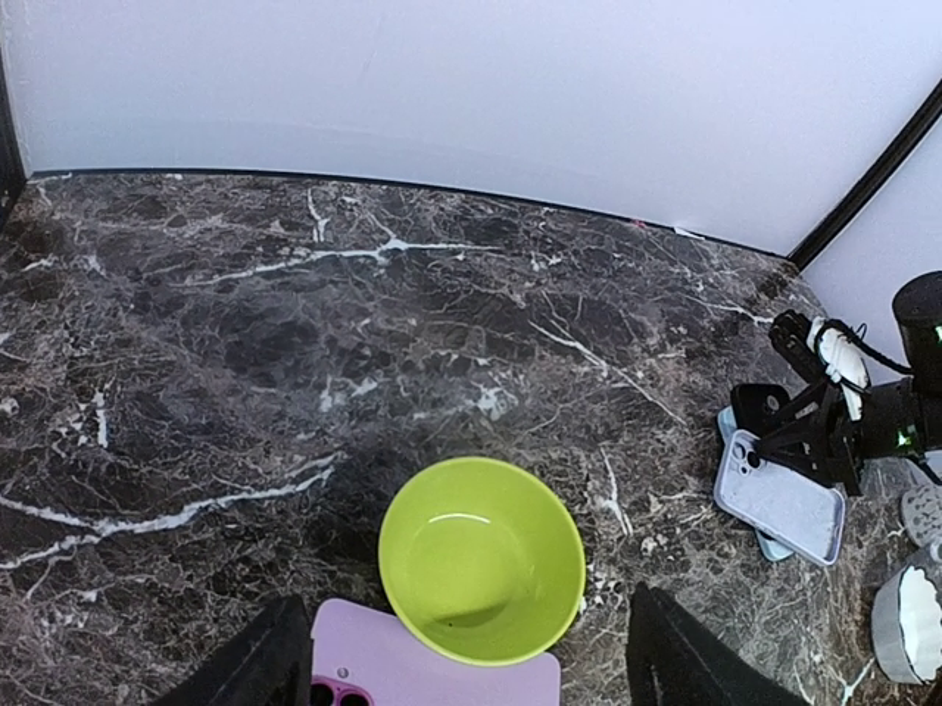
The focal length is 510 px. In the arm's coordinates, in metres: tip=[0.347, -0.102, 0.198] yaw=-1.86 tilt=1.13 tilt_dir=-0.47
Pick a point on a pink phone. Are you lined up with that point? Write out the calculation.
Pink phone: pixel (429, 681)
Where the gripper would land if lowered straight down: (349, 663)
Gap right in the picture ≈ 0.042 m
Gap up in the picture ≈ -0.007 m
Picture right, in the arm's axes = (cos(yaw), sin(yaw)) = (cos(-1.86), sin(-1.86)) = (-0.285, -0.958)
Picture up, in the arm's axes = (-sin(yaw), cos(yaw)) = (0.958, -0.285)
Move = gap right · picture right + gap up · picture up = 0.042 · (-0.285, -0.958) + (-0.007) · (0.958, -0.285) = (-0.019, -0.038) m
Goal = tip + move = (0.347, -0.102) + (-0.019, -0.038) = (0.328, -0.140) m
Length of the move = √((-0.019)² + (-0.038)²) = 0.042 m
Lined up (within 0.02 m)? 0.042 ≥ 0.02, so no
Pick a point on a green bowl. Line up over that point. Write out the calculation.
Green bowl: pixel (483, 556)
Where the gripper would land if lowered straight down: (349, 663)
Gap right in the picture ≈ 0.074 m
Gap up in the picture ≈ 0.068 m
Picture right, in the arm's axes = (cos(yaw), sin(yaw)) = (cos(-1.86), sin(-1.86)) = (-0.285, -0.958)
Picture up, in the arm's axes = (-sin(yaw), cos(yaw)) = (0.958, -0.285)
Move = gap right · picture right + gap up · picture up = 0.074 · (-0.285, -0.958) + 0.068 · (0.958, -0.285) = (0.044, -0.090) m
Goal = tip + move = (0.347, -0.102) + (0.044, -0.090) = (0.391, -0.192) m
Length of the move = √(0.044² + (-0.090)²) = 0.100 m
Already lined up (within 0.02 m)? 0.100 ≥ 0.02, so no
